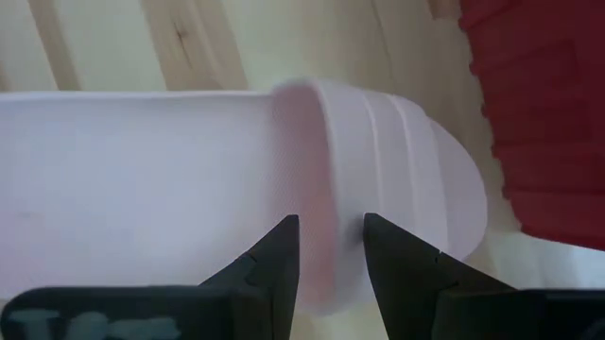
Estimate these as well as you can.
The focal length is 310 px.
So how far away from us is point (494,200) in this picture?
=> 23.2cm
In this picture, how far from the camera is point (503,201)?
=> 23.3cm
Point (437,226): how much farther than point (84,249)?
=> 2.2cm
